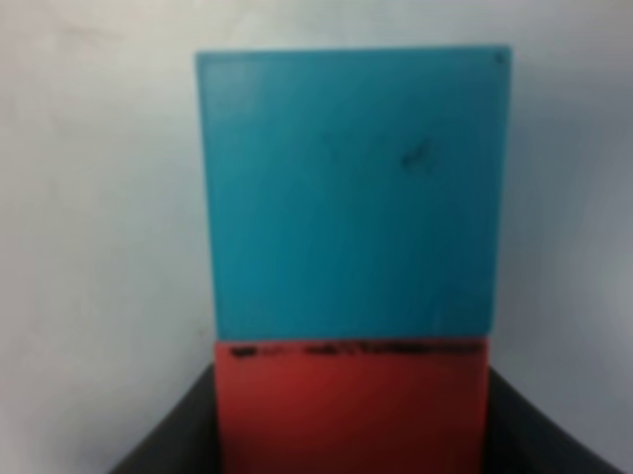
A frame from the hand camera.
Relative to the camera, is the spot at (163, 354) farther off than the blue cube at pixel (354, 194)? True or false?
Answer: True
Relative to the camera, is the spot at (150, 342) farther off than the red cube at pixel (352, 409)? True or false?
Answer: True
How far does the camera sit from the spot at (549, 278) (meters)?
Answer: Roughly 0.131 meters
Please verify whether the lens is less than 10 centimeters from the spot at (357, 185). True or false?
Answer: True
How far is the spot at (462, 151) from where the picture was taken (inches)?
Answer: Roughly 3.4 inches
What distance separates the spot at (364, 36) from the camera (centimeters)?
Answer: Roughly 11.7 centimeters
